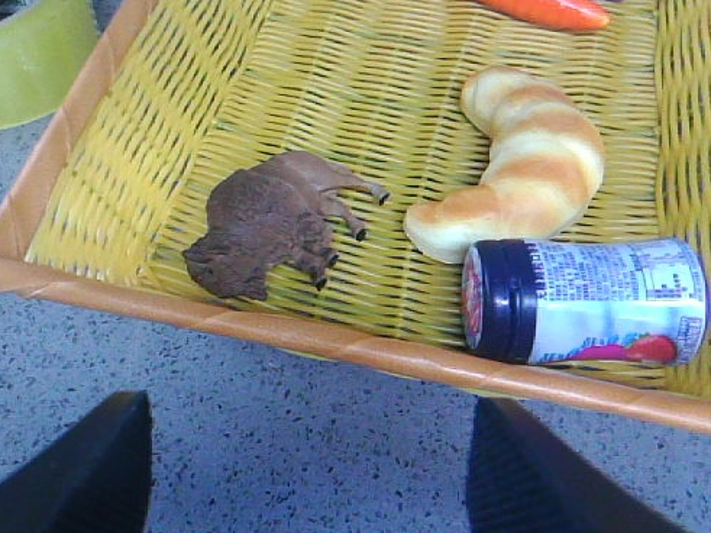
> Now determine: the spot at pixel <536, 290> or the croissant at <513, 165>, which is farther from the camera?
The croissant at <513, 165>
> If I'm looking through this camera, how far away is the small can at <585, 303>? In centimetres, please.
~26.0 cm
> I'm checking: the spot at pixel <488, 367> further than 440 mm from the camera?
Nope
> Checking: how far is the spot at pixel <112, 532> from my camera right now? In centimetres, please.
~9.5 cm
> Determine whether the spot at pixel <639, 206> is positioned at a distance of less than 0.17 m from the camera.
Nope
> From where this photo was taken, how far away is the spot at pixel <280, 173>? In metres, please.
~0.303 m
